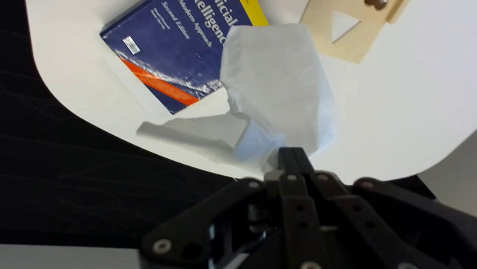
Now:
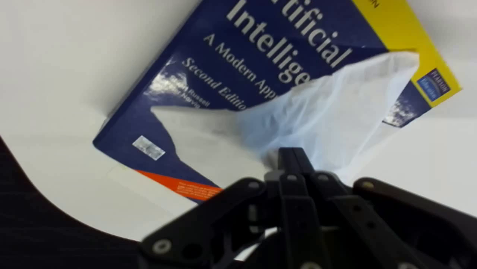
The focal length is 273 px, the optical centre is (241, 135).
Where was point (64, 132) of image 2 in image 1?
[74, 29]
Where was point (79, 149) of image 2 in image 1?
[79, 42]
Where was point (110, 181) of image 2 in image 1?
[91, 70]
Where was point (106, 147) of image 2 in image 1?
[107, 38]
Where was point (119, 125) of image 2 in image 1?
[119, 27]
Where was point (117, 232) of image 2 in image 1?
[82, 111]
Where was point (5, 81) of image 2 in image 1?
out of view
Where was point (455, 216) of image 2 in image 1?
on the gripper
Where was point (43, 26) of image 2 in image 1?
out of view
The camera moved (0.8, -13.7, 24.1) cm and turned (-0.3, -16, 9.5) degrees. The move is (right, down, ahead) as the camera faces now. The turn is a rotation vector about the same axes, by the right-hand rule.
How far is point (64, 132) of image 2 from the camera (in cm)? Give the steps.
Same point in image 1: (74, 29)
Lens distortion: small
Without the rotation = (74, 29) rotated by (0.3, 16, -9.5) degrees = (152, 60)
Disparity in x = 152 - 64 = 88 px
Pixels from centre = 152 - 241 = -89 px
Depth = (focal length * move right - pixels from centre * move ahead) / disparity = (273 * 0.8 - (-89) * 24.1) / 88 = (218.4 - (-2144.9)) / 88 = 2363.3 / 88 = 26.9 cm
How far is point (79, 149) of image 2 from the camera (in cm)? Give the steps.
Same point in image 1: (79, 42)
Lens distortion: small
Without the rotation = (79, 42) rotated by (0.3, 16, -9.5) degrees = (158, 70)
Disparity in x = 158 - 79 = 79 px
Pixels from centre = 158 - 241 = -83 px
Depth = (focal length * move right - pixels from centre * move ahead) / disparity = (273 * 0.8 - (-83) * 24.1) / 79 = (218.4 - (-2000.3)) / 79 = 2218.7 / 79 = 28.1 cm
